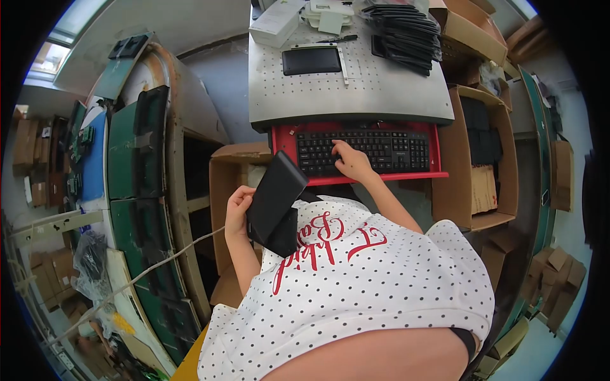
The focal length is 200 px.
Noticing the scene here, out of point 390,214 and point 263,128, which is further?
point 263,128

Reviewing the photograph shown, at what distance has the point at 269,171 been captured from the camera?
0.334m

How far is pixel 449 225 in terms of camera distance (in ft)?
0.844

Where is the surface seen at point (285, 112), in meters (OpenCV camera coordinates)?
(-0.039, -0.230, 0.488)

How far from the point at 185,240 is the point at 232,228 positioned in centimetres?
44.8

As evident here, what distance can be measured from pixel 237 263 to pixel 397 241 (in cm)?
32.2

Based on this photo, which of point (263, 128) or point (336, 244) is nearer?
point (336, 244)

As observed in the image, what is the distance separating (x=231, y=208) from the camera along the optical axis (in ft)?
1.253

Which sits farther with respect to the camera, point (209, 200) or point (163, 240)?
point (209, 200)

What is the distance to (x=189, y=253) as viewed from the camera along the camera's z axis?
67.4 cm

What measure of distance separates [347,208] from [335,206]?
24mm

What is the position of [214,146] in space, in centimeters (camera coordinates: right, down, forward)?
(-115.7, -69.4, 237.6)

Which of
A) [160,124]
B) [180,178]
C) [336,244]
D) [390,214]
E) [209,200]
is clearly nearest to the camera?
[336,244]

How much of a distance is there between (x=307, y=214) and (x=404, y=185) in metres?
1.079

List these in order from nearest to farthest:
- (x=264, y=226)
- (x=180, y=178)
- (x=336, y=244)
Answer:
(x=336, y=244)
(x=264, y=226)
(x=180, y=178)

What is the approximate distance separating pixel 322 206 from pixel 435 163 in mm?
476

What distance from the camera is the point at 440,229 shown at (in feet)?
0.871

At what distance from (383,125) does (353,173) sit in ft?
0.807

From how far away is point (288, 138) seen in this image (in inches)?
22.59

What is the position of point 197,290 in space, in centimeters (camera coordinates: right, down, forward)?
(-44.5, 39.7, 69.2)

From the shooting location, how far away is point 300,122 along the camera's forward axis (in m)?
0.562

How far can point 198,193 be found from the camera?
91.34 inches

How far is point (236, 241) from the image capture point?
0.390m
